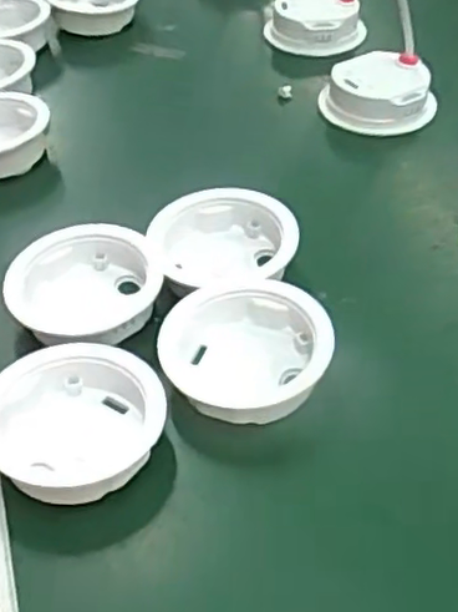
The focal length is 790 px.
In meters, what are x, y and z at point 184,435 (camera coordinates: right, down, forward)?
(-0.064, 0.186, 1.130)

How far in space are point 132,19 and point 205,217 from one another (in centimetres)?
26.7

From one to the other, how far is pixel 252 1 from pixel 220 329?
404mm

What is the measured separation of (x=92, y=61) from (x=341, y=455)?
0.859m

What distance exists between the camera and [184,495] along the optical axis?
3.840 feet

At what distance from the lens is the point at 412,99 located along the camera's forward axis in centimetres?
48.8

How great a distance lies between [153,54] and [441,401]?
2.663 feet

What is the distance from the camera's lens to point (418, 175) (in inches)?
50.21

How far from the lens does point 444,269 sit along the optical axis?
3.901 ft

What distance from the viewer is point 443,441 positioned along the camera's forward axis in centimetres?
122.8

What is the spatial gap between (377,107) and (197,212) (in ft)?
0.496

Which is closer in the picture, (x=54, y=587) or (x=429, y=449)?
(x=54, y=587)

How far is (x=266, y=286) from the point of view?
35.8 cm

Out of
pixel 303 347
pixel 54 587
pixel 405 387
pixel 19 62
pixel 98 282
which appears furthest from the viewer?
pixel 405 387

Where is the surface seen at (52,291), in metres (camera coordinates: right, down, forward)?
(-0.090, -0.007, 0.402)

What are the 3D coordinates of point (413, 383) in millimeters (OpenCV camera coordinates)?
(281, 119, 1212)

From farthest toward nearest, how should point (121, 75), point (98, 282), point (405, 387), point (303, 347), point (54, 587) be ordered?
point (405, 387)
point (54, 587)
point (121, 75)
point (98, 282)
point (303, 347)

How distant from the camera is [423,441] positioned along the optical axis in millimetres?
1231

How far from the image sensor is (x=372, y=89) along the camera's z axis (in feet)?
1.596

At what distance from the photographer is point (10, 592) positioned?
0.283 metres

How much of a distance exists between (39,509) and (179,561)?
842mm

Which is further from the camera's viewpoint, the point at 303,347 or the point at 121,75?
the point at 121,75
